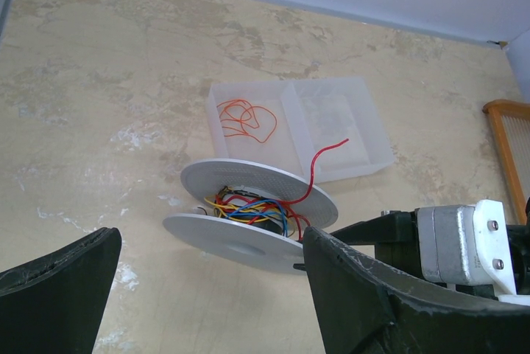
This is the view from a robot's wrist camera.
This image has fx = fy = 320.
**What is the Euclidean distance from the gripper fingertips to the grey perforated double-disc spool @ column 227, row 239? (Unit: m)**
0.192m

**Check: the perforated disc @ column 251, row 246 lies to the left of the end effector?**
nope

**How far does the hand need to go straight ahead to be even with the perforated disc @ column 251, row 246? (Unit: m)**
0.095m

